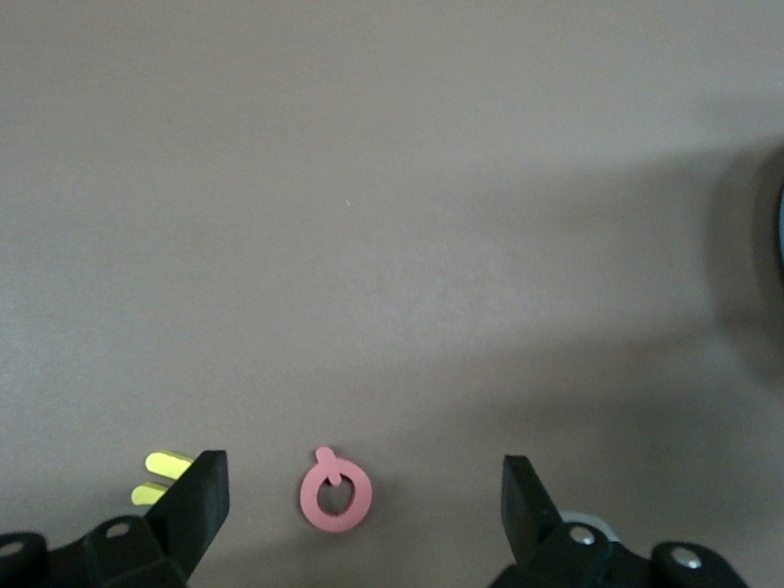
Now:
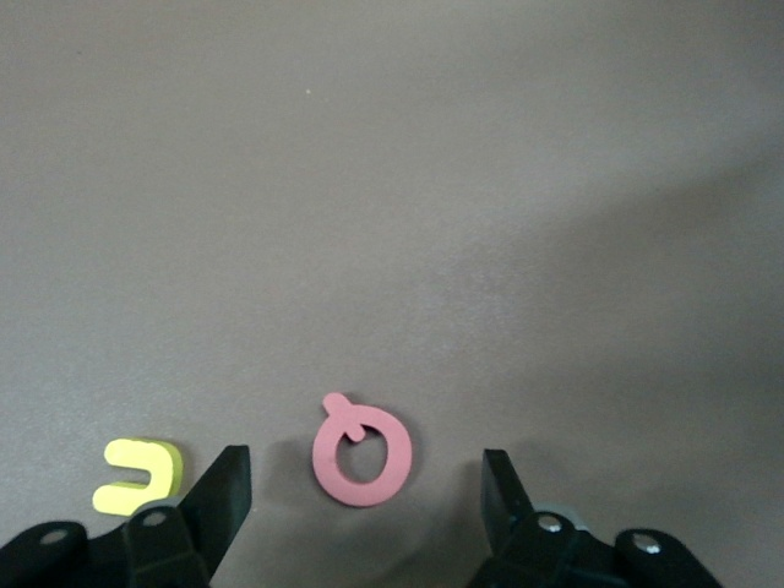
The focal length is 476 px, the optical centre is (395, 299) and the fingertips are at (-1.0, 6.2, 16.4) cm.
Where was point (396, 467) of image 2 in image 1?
[359, 507]
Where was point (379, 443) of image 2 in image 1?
[349, 489]
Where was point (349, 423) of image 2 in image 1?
[331, 470]
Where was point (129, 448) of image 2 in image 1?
[165, 461]
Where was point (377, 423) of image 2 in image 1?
[351, 474]
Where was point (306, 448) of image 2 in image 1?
[296, 484]
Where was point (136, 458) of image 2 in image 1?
[170, 469]
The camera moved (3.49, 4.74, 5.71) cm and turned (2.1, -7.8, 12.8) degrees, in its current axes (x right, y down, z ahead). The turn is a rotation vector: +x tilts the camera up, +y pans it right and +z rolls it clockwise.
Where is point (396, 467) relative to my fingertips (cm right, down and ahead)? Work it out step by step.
Match in image 1: (359, 507)
Lens distortion: small
Corrected for the turn = (359, 507) rotated by (-2.1, 7.8, -12.8) degrees = (473, 525)
Parallax in x = 473 - 396 = 77 px
Pixels from centre = 473 - 395 = 78 px
Depth = (focal length * move right - pixels from centre * move ahead) / parallax = (476 * 3.49 - 78 * 5.71) / 77 = (1661.24 - 445.38) / 77 = 1215.86 / 77 = 15.8 cm
Right of the camera = (x - centre x) * depth / focal length = (396 - 395) * 15.8 / 476 = 0.0 cm
Down from the camera = (y - centre y) * depth / focal length = (467 - 299) * 15.8 / 476 = 5.6 cm
From the fingertips = (right, down, depth) - fingertips = (0.0, 5.6, 15.8) - (-1.0, 6.2, 16.4) = (1.0, -0.6, -0.6) cm
Is that point where the fingertips would close? yes
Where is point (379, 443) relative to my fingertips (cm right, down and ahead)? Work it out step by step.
Match in image 1: (349, 489)
Lens distortion: small
Corrected for the turn = (349, 489) rotated by (-2.1, 7.8, -12.8) degrees = (459, 508)
Parallax in x = 459 - 379 = 80 px
Pixels from centre = 459 - 395 = 64 px
Depth = (focal length * move right - pixels from centre * move ahead) / parallax = (476 * 3.49 - 64 * 5.71) / 80 = (1661.24 - 365.44) / 80 = 1295.8 / 80 = 16.2 cm
Right of the camera = (x - centre x) * depth / focal length = (379 - 395) * 16.2 / 476 = -0.5 cm
Down from the camera = (y - centre y) * depth / focal length = (443 - 299) * 16.2 / 476 = 4.9 cm
From the fingertips = (right, down, depth) - fingertips = (-0.5, 4.9, 16.2) - (-1.0, 6.2, 16.4) = (0.5, -1.3, -0.2) cm
Is that point where the fingertips would close? maybe
